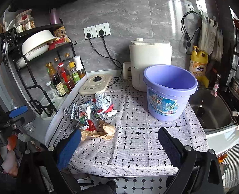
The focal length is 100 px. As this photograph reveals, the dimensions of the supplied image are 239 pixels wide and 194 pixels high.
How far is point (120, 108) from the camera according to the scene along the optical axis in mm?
426

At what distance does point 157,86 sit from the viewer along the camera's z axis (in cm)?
24.7

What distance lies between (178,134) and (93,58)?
0.674m

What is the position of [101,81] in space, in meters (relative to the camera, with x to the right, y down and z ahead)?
(-0.115, -0.101, 0.605)

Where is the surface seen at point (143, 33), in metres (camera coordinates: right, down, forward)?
(0.147, -0.389, 0.490)

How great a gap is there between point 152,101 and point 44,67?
2.297 feet

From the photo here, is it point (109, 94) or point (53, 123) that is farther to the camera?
point (109, 94)

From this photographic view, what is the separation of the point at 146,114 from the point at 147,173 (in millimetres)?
242

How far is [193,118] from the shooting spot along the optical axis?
31.9 centimetres

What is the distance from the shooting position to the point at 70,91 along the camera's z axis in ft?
1.928

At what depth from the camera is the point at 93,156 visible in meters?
0.266

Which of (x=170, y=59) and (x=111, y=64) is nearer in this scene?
(x=170, y=59)

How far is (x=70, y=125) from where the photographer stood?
0.385 meters

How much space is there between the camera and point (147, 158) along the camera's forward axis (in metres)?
0.240

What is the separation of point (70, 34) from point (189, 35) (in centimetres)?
81.1

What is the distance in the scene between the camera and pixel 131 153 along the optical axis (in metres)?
0.265

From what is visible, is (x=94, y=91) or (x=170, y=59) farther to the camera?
(x=94, y=91)
